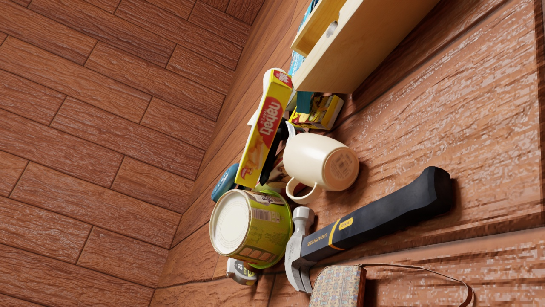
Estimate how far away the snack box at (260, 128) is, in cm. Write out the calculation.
Endpoints: (282, 69), (248, 187)
Physical span ≈ 22.1 cm
Apparent span = √((282 − 248)² + (187 − 69)²) = 123 px
Focal length ≈ 390 px
Distance from the camera = focal length × physical span / apparent span = 390 × 22.1 / 123 = 70.1 cm
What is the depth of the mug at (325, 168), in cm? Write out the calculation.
Endpoints: (284, 166), (359, 166)
Physical span ≈ 11.2 cm
Apparent span = 359 − 284 = 75 px
Distance from the camera = focal length × physical span / apparent span = 390 × 11.2 / 75 = 58.2 cm
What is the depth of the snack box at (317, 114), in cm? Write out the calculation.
Endpoints: (292, 112), (339, 112)
Physical span ≈ 9.3 cm
Apparent span = 339 − 292 = 47 px
Distance from the camera = focal length × physical span / apparent span = 390 × 9.3 / 47 = 77.2 cm
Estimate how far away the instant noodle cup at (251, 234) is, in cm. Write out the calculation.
Endpoints: (208, 228), (293, 228)
Physical span ≈ 15.4 cm
Apparent span = 293 − 208 = 85 px
Distance from the camera = focal length × physical span / apparent span = 390 × 15.4 / 85 = 70.7 cm
